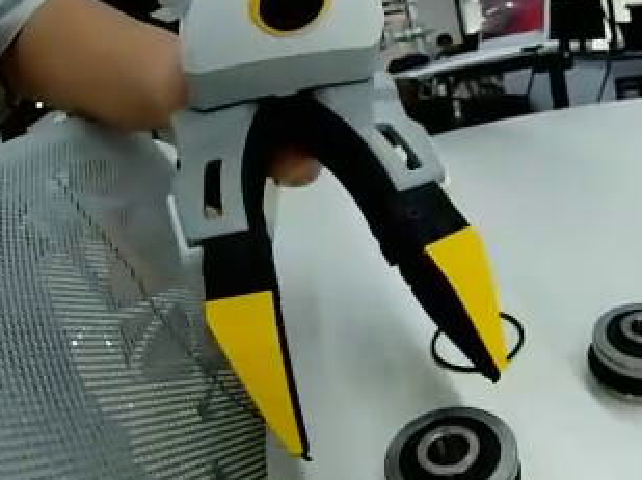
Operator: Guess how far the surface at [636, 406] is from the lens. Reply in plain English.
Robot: The camera is 0.120m from the surface at [636, 406].
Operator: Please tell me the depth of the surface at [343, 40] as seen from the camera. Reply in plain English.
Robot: I'd say 0.142m.
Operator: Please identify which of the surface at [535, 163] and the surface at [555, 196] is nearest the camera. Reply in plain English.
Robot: The surface at [555, 196] sits closer.
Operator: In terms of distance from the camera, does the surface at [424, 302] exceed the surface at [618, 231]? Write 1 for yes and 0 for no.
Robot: 0
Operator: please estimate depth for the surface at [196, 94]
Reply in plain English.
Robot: 0.146m.
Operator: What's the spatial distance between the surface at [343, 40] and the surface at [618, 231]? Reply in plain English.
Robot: The distance is about 0.208m.
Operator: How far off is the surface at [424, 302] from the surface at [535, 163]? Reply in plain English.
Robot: About 0.305m.
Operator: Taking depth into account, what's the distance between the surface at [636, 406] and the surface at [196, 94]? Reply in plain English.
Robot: About 0.195m, straight-line.
